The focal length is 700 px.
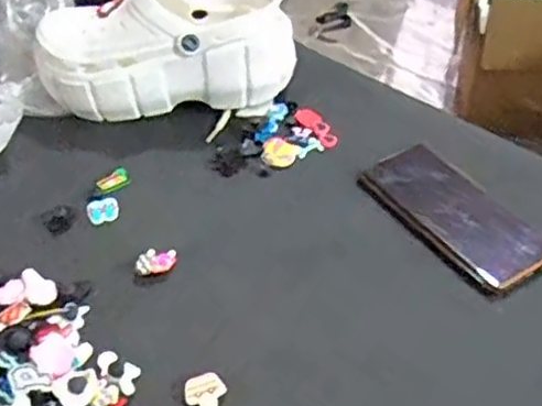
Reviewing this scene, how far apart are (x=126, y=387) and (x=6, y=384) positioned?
0.072 meters

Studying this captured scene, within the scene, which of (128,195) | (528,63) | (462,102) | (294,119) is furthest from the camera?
(462,102)

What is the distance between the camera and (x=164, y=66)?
0.635 m

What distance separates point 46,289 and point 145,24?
0.833 feet

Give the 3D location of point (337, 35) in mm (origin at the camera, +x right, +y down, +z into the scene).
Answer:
(218, -549, 2286)

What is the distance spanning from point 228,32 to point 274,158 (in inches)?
4.70

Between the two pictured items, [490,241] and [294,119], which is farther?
[294,119]

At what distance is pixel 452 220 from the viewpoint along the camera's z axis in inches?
21.53

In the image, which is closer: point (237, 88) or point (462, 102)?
point (237, 88)

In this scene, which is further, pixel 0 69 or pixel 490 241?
pixel 0 69

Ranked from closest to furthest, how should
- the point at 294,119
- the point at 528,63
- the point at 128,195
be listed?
the point at 128,195 → the point at 294,119 → the point at 528,63

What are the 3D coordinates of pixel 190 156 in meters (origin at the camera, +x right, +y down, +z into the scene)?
(-0.072, -0.041, 0.620)

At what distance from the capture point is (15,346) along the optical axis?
440mm

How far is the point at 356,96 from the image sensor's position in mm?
649

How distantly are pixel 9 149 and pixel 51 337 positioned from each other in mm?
240

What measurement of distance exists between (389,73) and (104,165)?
1657mm

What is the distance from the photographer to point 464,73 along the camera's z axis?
2.041m

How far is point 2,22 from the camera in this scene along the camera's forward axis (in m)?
0.766

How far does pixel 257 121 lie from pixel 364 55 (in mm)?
1609

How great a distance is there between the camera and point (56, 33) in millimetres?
649

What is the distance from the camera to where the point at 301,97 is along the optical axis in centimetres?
66.8

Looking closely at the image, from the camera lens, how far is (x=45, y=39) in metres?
0.648

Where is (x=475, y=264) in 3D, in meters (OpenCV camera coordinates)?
(0.153, 0.046, 0.524)
